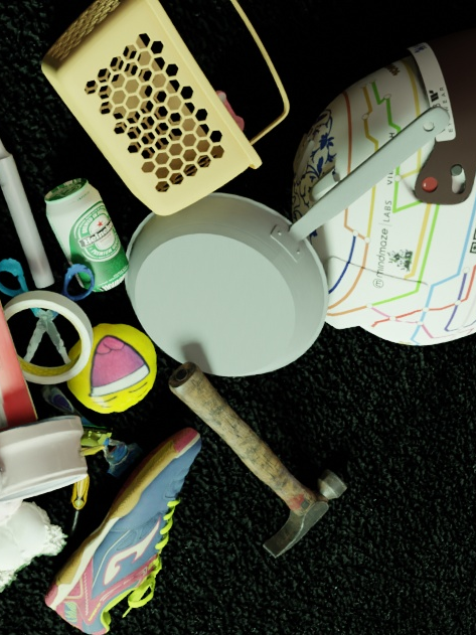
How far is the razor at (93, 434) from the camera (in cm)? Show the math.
Edge pixels: (41, 393), (135, 462)
Actual span across the line of sight ≈ 12.0 cm
Apparent span = √((135 - 41)² + (462 - 393)²) = 117 px
Focal length ≈ 920 px
Distance from the camera = focal length · actual span / apparent span = 920 · 12.0 / 117 = 94.4 cm
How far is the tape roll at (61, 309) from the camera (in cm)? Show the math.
Edge pixels: (48, 290), (48, 385)
Actual span across the line of sight ≈ 8.9 cm
Apparent span = 385 - 290 = 95 px
Distance from the camera = focal length · actual span / apparent span = 920 · 8.9 / 95 = 86.2 cm
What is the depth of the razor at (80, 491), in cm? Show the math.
Edge pixels: (96, 426), (73, 532)
Actual span across the line of sight ≈ 11.2 cm
Apparent span = √((96 - 73)² + (532 - 426)²) = 108 px
Distance from the camera = focal length · actual span / apparent span = 920 · 11.2 / 108 = 95.4 cm
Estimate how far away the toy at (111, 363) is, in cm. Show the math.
Edge pixels: (135, 327), (93, 411)
Actual span across the line of sight ≈ 9.4 cm
Apparent span = √((135 - 93)² + (411 - 327)²) = 94 px
Distance from the camera = focal length · actual span / apparent span = 920 · 9.4 / 94 = 92.0 cm
